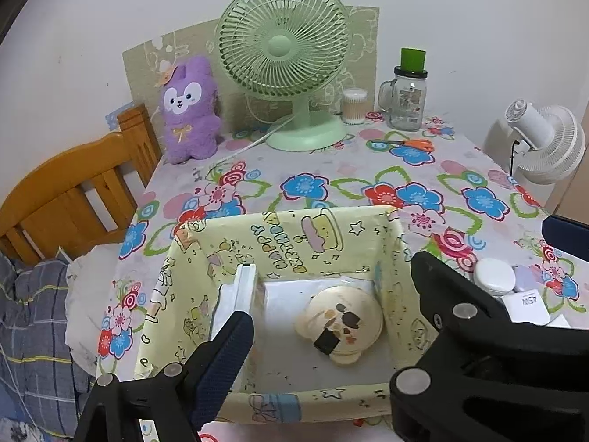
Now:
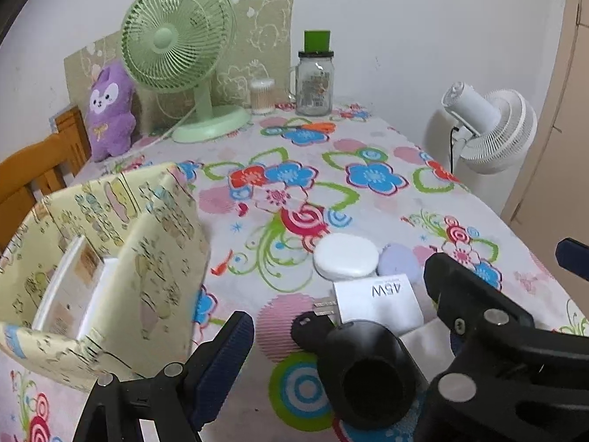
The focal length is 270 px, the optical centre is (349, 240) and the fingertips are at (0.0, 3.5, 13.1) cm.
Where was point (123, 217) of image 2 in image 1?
[318, 248]
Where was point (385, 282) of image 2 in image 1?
[528, 295]
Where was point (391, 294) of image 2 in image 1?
[532, 303]
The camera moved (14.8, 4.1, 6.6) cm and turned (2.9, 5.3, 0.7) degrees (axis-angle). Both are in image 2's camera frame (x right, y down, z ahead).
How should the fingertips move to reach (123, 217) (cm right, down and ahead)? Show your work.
In image 1: (318, 248)
Lens distortion: too large to triangulate
Depth ≈ 17.6 cm
Right of the camera ≈ -20.0 cm
Down from the camera ≈ -2.0 cm
From the fingertips = (right, down, depth) - fingertips = (-20.0, -2.0, 17.6) - (0.0, 3.5, 13.1) = (-20.0, -5.5, 4.5) cm
Between the fingers? no
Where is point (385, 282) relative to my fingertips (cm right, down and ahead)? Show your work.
In image 1: (528, 295)
Lens distortion: too large to triangulate
Depth ≈ 19.4 cm
Right of the camera = (x - centre x) * depth / focal length = (385 - 349) * 19.4 / 270 = 2.6 cm
Down from the camera = (y - centre y) * depth / focal length = (282 - 240) * 19.4 / 270 = 3.0 cm
From the fingertips = (right, down, depth) - fingertips = (2.6, 3.0, 19.4) - (0.0, 3.5, 13.1) = (2.6, -0.5, 6.3) cm
Between the fingers? no
